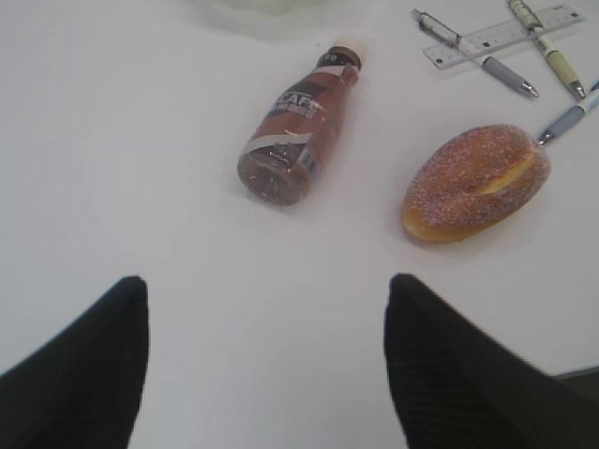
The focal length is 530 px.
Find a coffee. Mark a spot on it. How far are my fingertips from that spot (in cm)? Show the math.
Where the fingertips would meet: pixel (266, 313), depth ≈ 12.0 cm
Coffee: pixel (298, 139), depth ≈ 37.6 cm
Ahead = object depth − fingertip depth = 37.6 − 12.0 = 25.6 cm
Right of the fingertips ≈ 2.8 cm
Down from the fingertips ≈ -5.7 cm
Distance = √(ahead² + right² + down²) = √(25.6² + 2.8² + (-5.7)²) = 26.4 cm
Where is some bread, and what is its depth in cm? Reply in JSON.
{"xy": [473, 182], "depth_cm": 34.9}
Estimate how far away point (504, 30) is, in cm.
51.6
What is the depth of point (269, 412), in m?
0.325
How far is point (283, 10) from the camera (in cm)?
55.2
